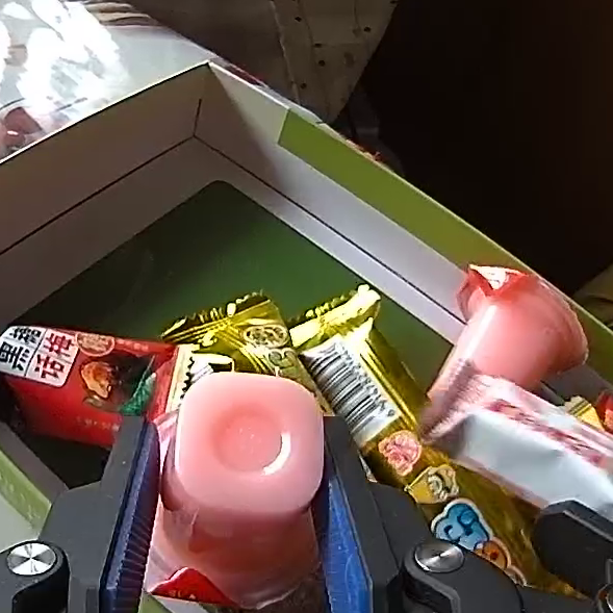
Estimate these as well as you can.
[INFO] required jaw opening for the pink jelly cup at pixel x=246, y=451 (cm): 2.5
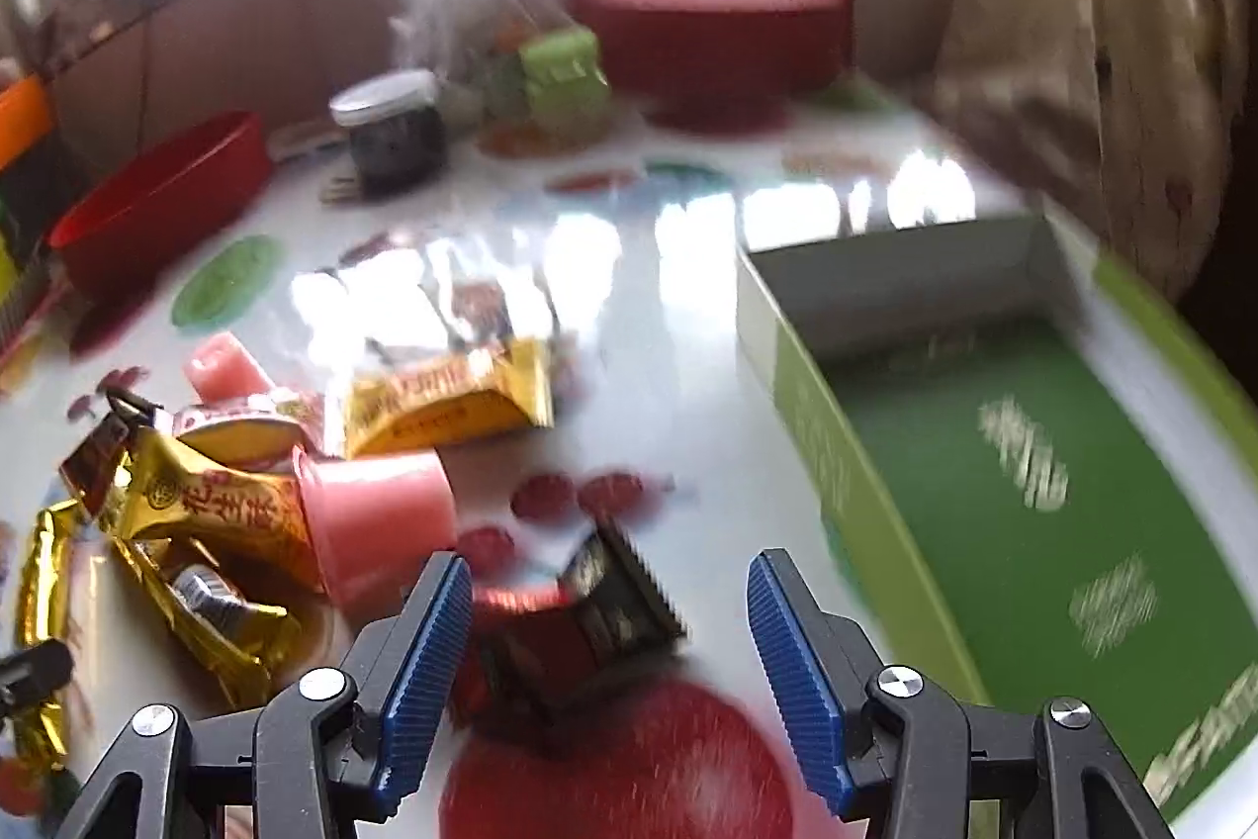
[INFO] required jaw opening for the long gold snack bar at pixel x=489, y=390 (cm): 2.8
